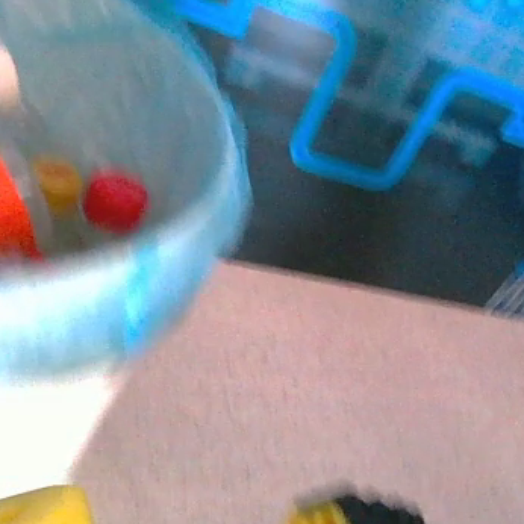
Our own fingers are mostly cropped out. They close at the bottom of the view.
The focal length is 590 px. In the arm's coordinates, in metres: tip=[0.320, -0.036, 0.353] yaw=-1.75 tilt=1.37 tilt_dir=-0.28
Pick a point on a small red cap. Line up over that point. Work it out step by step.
Small red cap: pixel (112, 197)
Where the gripper would land: below the image
Error right in the image ≈ -0.066 m
Error up in the image ≈ 0.202 m
Image right, in the arm's axes = (cos(yaw), sin(yaw)) = (cos(-1.75), sin(-1.75)) = (-0.178, -0.984)
Image up, in the arm's axes = (-sin(yaw), cos(yaw)) = (0.984, -0.178)
Move = error right × image right + error up × image up = -0.066 × (-0.178, -0.984) + 0.202 × (0.984, -0.178) = (0.211, 0.029) m
Goal = tip + move = (0.320, -0.036) + (0.211, 0.029) = (0.531, -0.007) m
Length of the move = √(0.211² + 0.029²) = 0.213 m
Already lined up (within 0.02 m)? 0.213 ≥ 0.02, so no
